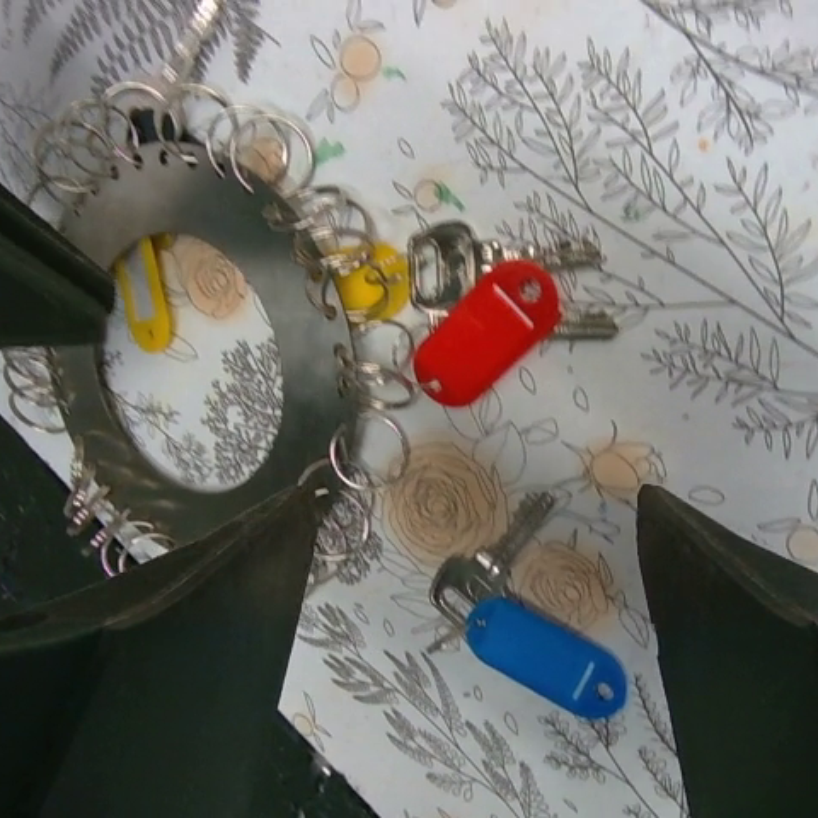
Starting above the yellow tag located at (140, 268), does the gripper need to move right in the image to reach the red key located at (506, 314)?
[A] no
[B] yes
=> B
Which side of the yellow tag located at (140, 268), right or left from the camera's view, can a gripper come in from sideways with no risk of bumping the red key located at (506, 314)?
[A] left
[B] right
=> A
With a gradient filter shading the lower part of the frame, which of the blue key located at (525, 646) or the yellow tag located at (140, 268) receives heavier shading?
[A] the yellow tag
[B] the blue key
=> B
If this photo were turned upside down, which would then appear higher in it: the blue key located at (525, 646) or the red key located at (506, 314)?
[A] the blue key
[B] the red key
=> A
